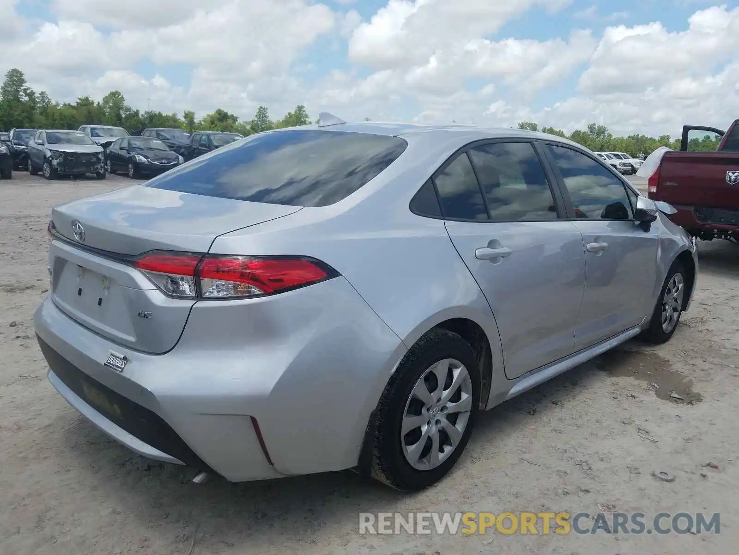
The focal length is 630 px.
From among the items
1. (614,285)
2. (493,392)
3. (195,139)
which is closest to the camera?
(493,392)

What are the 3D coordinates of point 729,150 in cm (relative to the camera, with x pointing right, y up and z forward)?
(523, 184, 911)

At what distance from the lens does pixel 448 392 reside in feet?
9.21

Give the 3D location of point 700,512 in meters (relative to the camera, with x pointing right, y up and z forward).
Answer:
(1.44, -1.02, 2.74)

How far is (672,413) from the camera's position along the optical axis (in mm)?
3723

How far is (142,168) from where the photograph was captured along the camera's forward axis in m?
20.8

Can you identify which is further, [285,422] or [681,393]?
[681,393]

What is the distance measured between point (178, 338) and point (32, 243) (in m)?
7.14

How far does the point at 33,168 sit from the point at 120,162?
2.73 m

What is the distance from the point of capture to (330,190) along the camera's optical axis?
264cm

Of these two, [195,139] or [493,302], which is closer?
[493,302]

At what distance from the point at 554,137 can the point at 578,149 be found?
0.21 m

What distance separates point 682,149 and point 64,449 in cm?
862

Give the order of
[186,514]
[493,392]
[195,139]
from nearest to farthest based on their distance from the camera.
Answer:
[186,514]
[493,392]
[195,139]

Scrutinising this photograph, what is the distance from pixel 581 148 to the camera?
4.03 m

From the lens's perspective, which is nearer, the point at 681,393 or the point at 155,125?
the point at 681,393

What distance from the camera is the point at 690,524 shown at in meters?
2.66

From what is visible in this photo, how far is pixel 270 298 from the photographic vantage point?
7.18 feet

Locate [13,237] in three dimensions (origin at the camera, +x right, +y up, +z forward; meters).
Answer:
(-4.93, 0.56, 8.69)

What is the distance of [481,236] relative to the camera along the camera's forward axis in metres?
2.97

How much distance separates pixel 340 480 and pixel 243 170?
154 cm

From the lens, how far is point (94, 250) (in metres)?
2.51

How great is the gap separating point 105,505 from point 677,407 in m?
3.20
